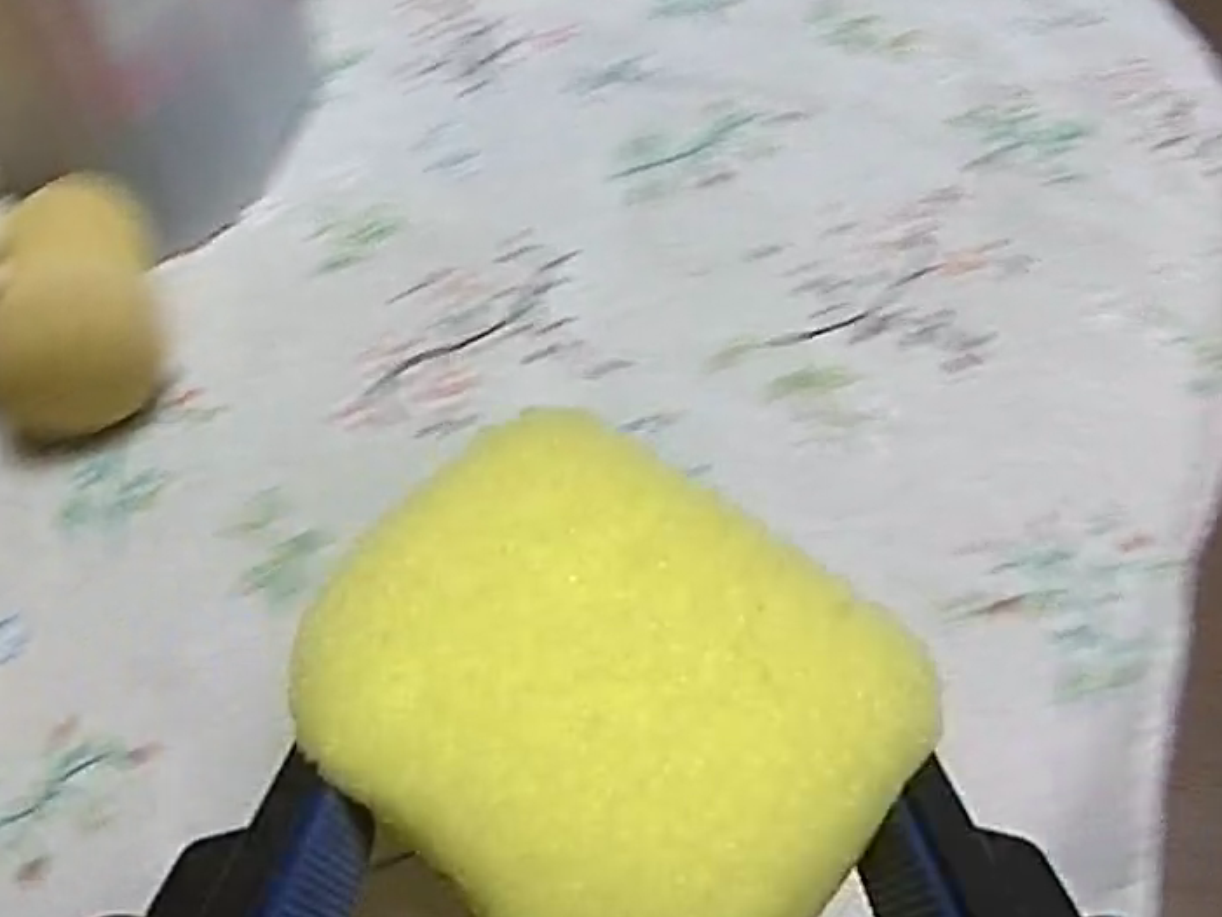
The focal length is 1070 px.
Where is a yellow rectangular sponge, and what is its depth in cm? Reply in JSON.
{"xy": [579, 680], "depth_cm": 10.8}
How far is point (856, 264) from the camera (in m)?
0.231
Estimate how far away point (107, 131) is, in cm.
21.0
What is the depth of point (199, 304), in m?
0.234
